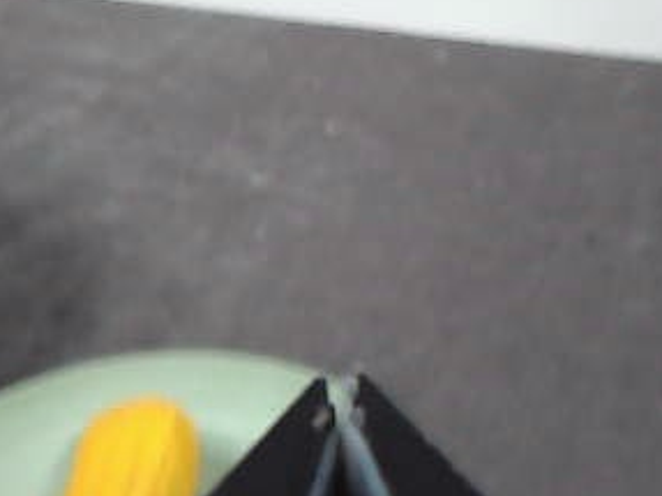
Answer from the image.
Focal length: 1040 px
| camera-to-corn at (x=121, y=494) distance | 32.8 cm |
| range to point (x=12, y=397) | 39.0 cm |
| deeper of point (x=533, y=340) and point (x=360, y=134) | point (x=360, y=134) |
